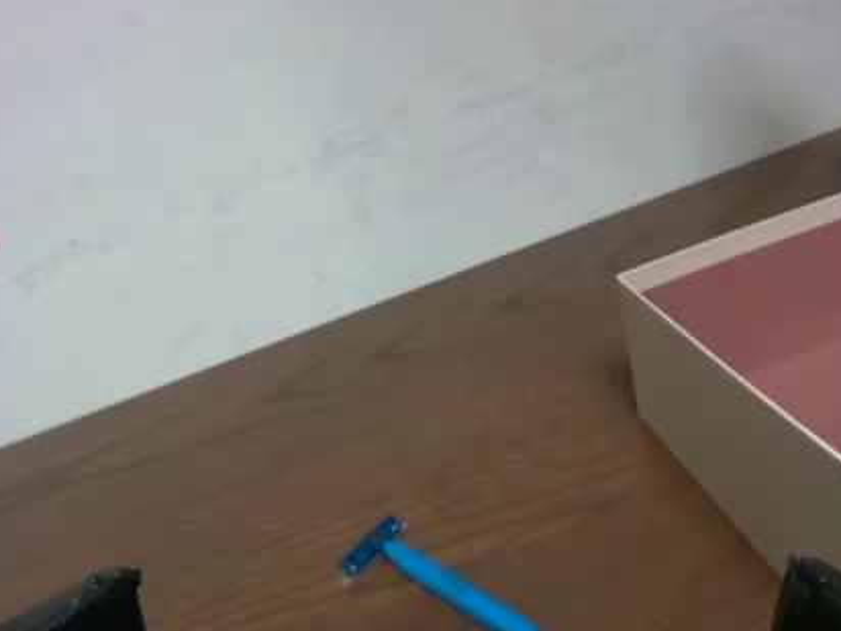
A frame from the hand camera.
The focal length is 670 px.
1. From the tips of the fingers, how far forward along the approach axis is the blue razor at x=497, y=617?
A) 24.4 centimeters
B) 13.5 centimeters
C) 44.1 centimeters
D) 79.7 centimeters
B
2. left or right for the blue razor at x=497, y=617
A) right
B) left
A
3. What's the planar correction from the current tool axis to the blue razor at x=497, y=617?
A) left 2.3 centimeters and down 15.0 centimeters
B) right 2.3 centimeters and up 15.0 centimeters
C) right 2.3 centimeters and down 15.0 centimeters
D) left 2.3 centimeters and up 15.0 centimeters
C
